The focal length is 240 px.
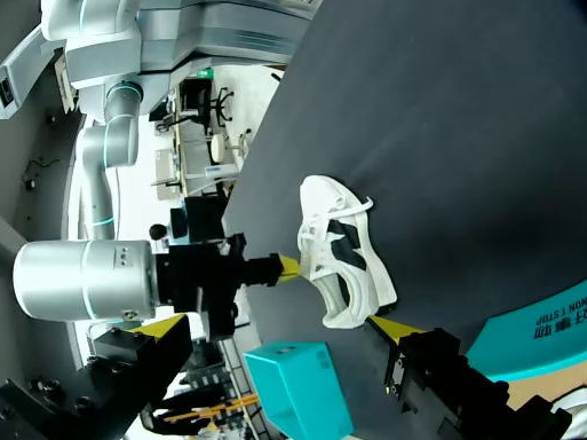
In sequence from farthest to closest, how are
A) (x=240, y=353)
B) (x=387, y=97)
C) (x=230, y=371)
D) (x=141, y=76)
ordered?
(x=240, y=353) > (x=230, y=371) > (x=141, y=76) > (x=387, y=97)

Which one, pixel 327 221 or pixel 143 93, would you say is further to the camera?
pixel 143 93

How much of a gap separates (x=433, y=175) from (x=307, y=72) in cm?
36.8

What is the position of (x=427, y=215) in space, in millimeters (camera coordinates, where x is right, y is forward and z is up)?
(190, 306, 7)

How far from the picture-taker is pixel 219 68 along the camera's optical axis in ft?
11.81

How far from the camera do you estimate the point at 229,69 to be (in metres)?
3.18

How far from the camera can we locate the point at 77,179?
254.6 centimetres

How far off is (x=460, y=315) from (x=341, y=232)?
234mm

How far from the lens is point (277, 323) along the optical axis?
80.9cm

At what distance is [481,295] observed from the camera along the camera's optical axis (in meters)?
0.23

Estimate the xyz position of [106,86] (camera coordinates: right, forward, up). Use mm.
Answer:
(-589, 515, 442)

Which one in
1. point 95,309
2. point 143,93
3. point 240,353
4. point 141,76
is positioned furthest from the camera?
point 240,353

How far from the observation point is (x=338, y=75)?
404 mm

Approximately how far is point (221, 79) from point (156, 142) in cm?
161.9

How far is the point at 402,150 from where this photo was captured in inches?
12.83

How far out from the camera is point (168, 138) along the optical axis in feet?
12.66

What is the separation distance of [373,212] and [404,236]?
7.2 centimetres

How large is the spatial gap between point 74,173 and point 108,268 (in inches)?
158.93

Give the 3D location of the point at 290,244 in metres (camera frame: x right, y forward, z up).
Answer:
(-0.009, 0.657, -0.067)

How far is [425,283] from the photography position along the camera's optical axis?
0.32 meters

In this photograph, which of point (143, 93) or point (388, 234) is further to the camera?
point (143, 93)

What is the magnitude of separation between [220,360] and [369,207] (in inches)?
109.67

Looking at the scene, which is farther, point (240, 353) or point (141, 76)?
point (240, 353)
